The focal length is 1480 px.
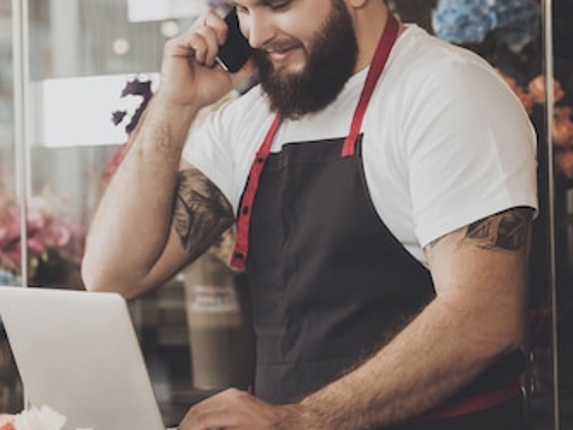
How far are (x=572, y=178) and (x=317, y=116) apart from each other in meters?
0.75

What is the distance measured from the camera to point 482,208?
2.53 m

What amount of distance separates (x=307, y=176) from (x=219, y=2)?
0.87 m

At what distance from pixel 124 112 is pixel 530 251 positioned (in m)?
1.05

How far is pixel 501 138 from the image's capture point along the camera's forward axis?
2582mm

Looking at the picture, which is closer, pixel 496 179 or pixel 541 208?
pixel 496 179

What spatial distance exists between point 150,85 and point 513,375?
51.8 inches

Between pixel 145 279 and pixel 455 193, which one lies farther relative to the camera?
pixel 145 279

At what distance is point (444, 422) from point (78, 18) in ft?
5.33

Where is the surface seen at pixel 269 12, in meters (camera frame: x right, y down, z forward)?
(-0.03, -0.39, 2.85)

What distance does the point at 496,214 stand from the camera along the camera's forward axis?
2534mm

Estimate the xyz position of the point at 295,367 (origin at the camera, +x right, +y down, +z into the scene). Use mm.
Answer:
(16, 285, 2784)

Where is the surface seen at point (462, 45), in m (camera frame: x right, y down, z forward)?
(0.39, -0.38, 3.31)

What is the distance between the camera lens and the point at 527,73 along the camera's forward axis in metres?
3.31

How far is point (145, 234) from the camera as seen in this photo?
3032mm

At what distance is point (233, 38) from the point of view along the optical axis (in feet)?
10.2

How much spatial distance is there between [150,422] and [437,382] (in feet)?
1.78

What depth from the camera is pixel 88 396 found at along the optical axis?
2337mm

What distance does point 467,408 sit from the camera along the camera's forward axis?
2.64 metres

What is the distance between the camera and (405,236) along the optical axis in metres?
2.70

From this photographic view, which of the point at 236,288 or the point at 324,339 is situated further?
the point at 236,288
